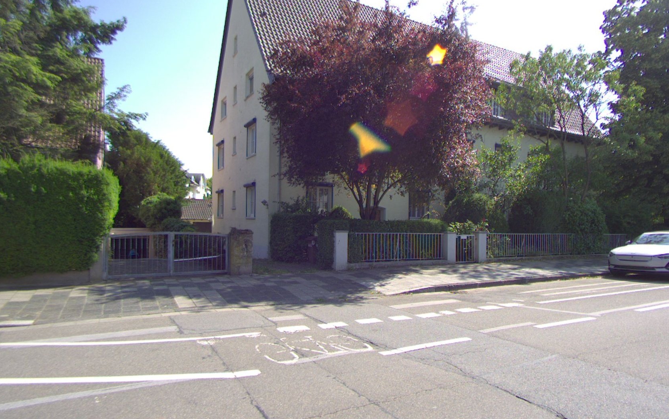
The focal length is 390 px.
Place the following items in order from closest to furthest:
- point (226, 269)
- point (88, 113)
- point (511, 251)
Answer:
point (226, 269) < point (88, 113) < point (511, 251)

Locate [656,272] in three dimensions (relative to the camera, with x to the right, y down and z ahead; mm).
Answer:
(10191, 1933, 12788)

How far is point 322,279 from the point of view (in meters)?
9.70

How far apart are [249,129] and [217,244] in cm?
1016

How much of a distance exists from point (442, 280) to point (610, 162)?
1938 cm

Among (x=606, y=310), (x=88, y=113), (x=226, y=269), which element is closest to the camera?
(x=606, y=310)

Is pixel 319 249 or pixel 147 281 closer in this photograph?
pixel 147 281

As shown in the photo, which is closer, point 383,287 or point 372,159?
point 383,287

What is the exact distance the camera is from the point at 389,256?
42.5ft

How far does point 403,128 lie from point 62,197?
27.8ft

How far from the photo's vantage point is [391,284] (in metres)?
9.50

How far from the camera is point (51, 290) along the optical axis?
729 centimetres

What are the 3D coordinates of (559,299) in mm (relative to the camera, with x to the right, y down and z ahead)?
(4473, 1719, 7951)

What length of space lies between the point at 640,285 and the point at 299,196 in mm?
10803

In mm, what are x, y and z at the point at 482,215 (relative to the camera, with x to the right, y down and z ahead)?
(6399, 266, 17236)

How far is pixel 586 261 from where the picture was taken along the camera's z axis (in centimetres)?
1507

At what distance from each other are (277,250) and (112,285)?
7.77 metres

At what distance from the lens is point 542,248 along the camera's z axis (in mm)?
17375

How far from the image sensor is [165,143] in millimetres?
32160

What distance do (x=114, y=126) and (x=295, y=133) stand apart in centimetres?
784

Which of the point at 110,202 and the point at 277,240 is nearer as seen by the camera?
the point at 110,202

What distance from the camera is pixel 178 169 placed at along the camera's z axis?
102 feet

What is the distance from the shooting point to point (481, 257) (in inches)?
591
